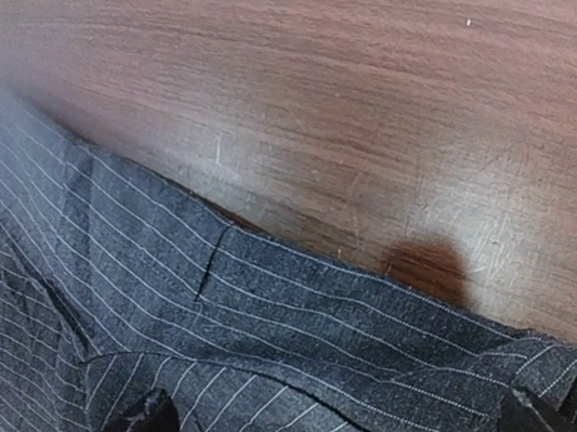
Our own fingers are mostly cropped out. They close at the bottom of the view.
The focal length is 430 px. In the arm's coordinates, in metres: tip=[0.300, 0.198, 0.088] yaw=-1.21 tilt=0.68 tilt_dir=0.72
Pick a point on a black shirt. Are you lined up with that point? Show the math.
Black shirt: pixel (302, 333)
Going straight down, the gripper lands at: (375, 380)
Error right in the picture ≈ -0.036 m
Error up in the picture ≈ 0.014 m
Picture right, in the arm's axes = (cos(yaw), sin(yaw)) = (cos(-1.21), sin(-1.21)) = (0.353, -0.936)
Picture up, in the arm's axes = (-sin(yaw), cos(yaw)) = (0.936, 0.353)
Move = error right * picture right + error up * picture up = -0.036 * (0.353, -0.936) + 0.014 * (0.936, 0.353) = (0.000, 0.039) m
New position = tip + move = (0.300, 0.198) + (0.000, 0.039) = (0.300, 0.237) m
Distance to move = sqrt(0.000^2 + 0.039^2) = 0.039 m
Lined up (within 0.02 m)? 0.039 >= 0.02, so no
